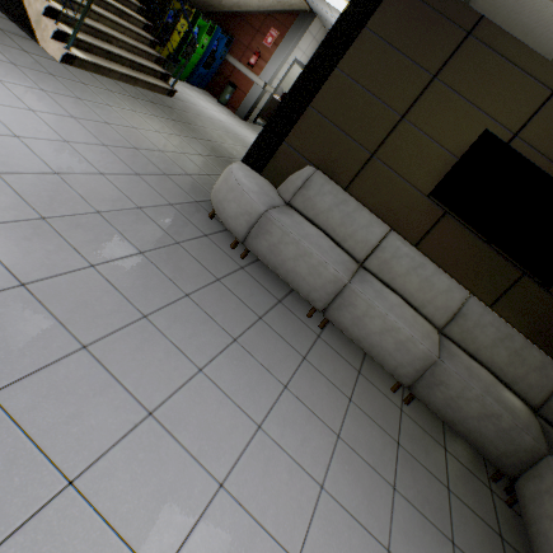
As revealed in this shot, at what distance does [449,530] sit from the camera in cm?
297

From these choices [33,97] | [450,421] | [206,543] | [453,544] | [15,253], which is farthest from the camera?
[33,97]

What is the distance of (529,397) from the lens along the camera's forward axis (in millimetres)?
4133

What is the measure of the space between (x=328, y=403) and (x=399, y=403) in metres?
1.06

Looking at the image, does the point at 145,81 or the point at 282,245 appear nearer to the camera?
the point at 282,245

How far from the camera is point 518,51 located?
365 centimetres

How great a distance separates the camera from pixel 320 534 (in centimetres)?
230

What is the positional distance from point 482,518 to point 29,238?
387 centimetres

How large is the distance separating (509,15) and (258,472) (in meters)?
4.14

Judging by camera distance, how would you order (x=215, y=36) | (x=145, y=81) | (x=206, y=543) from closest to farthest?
1. (x=206, y=543)
2. (x=145, y=81)
3. (x=215, y=36)

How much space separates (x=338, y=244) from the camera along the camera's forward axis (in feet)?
14.5

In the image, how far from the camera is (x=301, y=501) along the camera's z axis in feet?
7.82

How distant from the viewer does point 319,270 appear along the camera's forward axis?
3927mm

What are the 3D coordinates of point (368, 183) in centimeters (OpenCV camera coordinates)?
(103, -106, 443)

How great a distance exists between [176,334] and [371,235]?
2458 millimetres

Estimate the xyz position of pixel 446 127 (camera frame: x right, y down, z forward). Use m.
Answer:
(1.78, -1.56, 4.02)

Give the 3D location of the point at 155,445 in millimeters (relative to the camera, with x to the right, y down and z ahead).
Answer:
(-577, 800, 2098)

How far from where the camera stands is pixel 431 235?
14.2 ft

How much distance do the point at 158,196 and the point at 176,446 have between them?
270cm

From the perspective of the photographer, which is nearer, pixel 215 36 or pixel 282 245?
pixel 282 245

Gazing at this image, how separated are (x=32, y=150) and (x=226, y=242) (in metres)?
1.90

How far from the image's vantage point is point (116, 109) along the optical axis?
5367 mm
